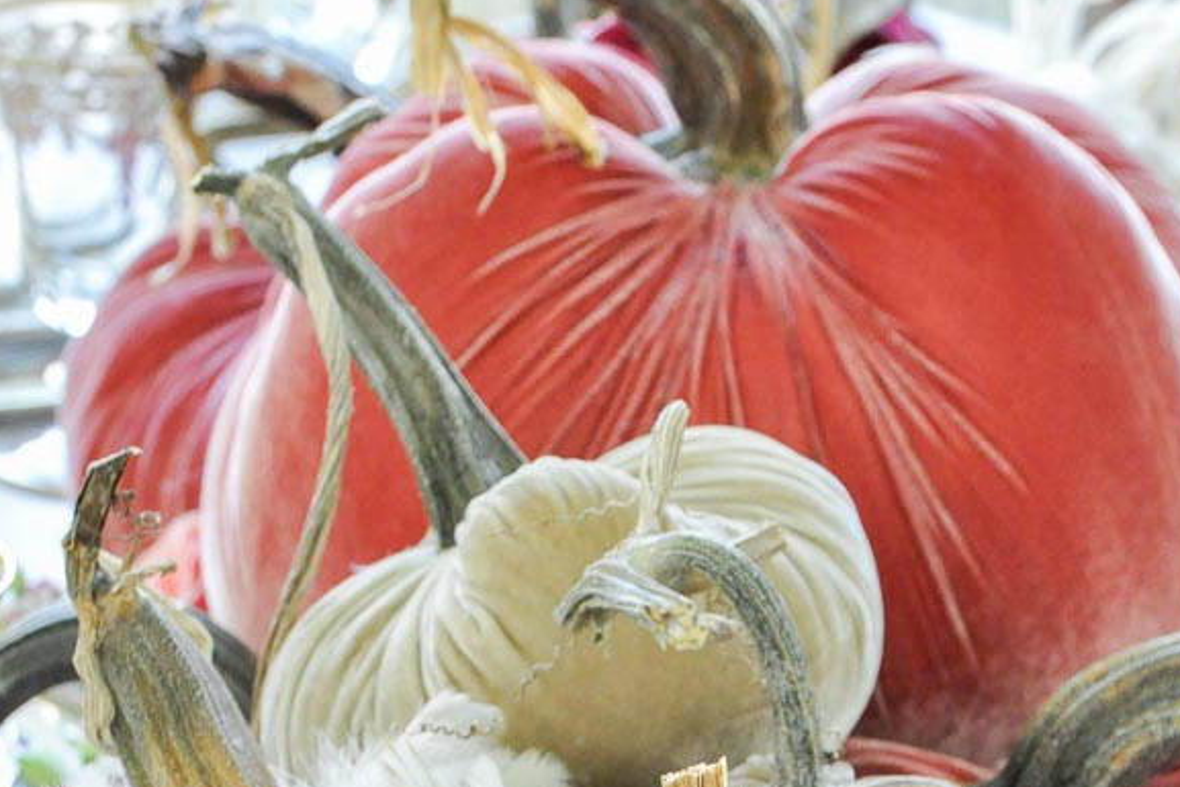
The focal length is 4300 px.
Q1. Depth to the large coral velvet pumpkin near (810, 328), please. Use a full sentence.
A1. The estimated depth of the large coral velvet pumpkin near (810, 328) from the camera is 111.7 cm.

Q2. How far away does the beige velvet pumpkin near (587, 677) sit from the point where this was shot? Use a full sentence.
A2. The depth of the beige velvet pumpkin near (587, 677) is 93.8 cm.

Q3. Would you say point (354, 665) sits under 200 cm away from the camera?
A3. Yep.

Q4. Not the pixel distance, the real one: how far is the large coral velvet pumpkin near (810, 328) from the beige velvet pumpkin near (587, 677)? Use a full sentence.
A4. The vector from the large coral velvet pumpkin near (810, 328) to the beige velvet pumpkin near (587, 677) has a length of 21.2 cm.

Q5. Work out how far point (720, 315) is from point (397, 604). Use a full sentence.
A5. The distance from point (720, 315) to point (397, 604) is 18.0 cm.

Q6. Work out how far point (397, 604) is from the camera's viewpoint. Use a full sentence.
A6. The camera's distance to point (397, 604) comes out to 97.7 cm.

